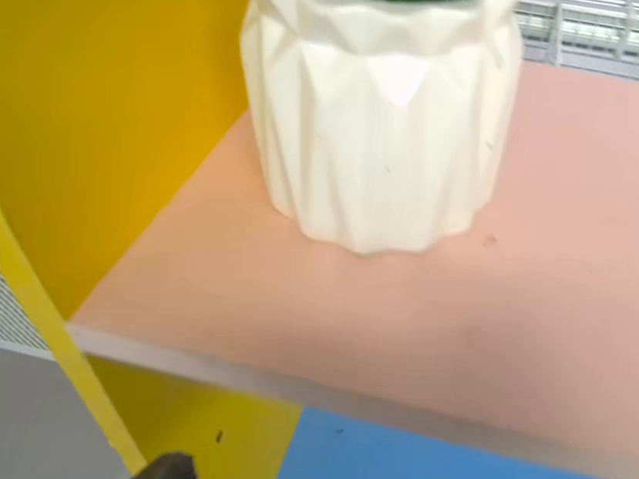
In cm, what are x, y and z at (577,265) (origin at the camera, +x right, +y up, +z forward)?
(9.0, -0.9, 16.8)

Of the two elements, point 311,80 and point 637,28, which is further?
point 637,28

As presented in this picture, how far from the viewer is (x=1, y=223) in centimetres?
14.5

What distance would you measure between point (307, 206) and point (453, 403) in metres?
0.07

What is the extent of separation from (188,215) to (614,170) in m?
0.17

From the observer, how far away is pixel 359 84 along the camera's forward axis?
0.14 meters

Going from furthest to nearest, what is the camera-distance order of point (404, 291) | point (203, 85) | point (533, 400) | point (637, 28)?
point (637, 28) > point (203, 85) > point (404, 291) > point (533, 400)

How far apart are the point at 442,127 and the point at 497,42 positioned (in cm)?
2.8

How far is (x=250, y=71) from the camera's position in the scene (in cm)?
16.1

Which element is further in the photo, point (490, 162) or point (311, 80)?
point (490, 162)

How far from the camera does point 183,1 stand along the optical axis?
18.4 cm

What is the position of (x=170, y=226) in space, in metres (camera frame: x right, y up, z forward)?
(-0.048, 0.005, 0.195)

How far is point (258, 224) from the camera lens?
0.19 metres

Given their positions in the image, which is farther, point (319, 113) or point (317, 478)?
point (317, 478)

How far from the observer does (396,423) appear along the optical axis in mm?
148

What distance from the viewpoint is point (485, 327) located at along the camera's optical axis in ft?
0.51

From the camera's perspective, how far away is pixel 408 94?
0.14 metres

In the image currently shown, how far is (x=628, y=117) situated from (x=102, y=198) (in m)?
0.22

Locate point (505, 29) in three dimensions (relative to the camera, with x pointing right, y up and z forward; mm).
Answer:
(53, 57, 138)

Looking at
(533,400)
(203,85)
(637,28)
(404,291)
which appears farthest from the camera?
(637,28)

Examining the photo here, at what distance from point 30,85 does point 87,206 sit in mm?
37

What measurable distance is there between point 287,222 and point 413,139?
0.204ft

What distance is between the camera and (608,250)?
0.17 meters
